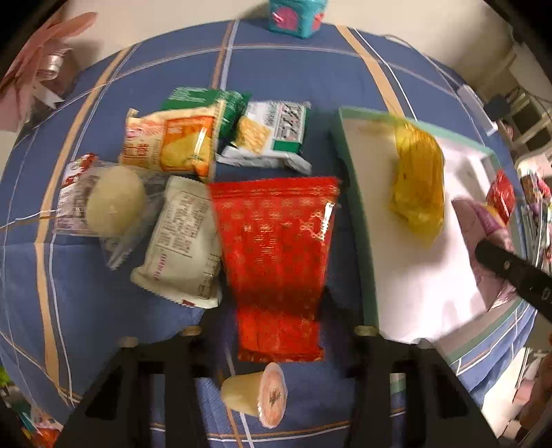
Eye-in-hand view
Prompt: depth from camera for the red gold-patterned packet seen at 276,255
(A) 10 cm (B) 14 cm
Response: (A)

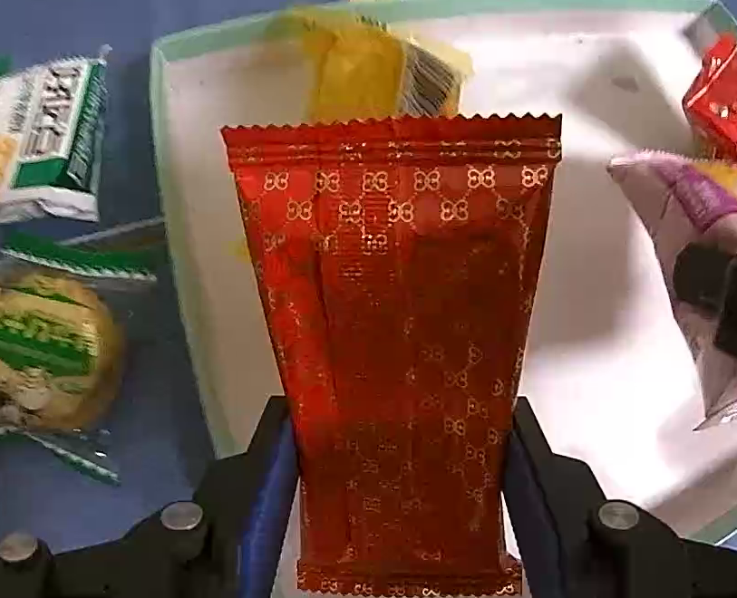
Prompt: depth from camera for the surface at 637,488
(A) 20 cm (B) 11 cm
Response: (A)

